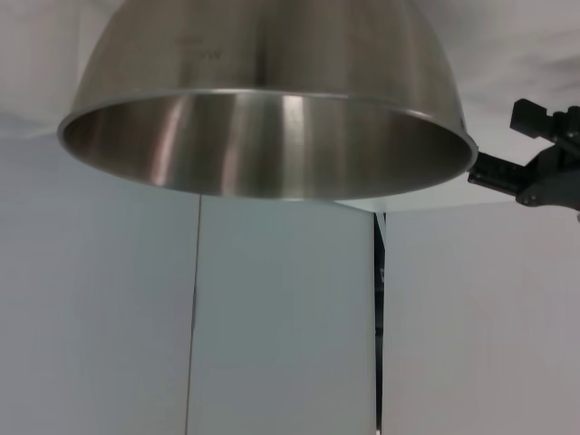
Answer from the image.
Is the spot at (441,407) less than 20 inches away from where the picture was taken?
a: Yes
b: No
b
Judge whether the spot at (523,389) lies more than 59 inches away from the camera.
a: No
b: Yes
a
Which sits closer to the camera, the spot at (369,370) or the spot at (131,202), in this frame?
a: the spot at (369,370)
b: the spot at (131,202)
b
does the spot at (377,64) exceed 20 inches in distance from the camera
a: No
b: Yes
a
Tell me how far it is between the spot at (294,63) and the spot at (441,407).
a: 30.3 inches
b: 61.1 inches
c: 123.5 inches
a
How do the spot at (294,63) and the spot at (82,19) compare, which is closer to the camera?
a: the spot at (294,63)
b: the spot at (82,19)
a
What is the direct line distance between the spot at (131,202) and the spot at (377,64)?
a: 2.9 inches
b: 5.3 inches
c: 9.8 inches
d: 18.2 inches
d
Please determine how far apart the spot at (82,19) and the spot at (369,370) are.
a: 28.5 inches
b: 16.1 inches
a
